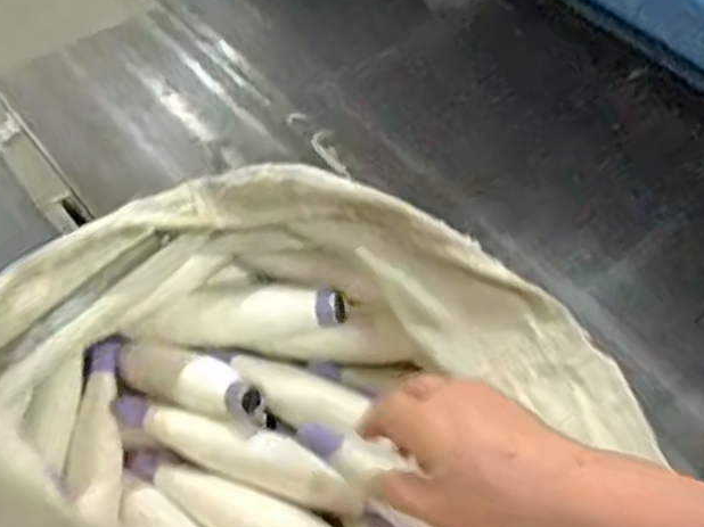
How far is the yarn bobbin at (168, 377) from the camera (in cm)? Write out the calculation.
Opposite edges: (88, 355), (268, 409)
Physical size ≈ 13.3 cm
Size in the image = sqrt((268 - 88)^2 + (409 - 355)^2) = 188 px
Focal length ≈ 910 px
Distance = focal length * physical size / size in the image = 910 * 13.3 / 188 = 64.4 cm
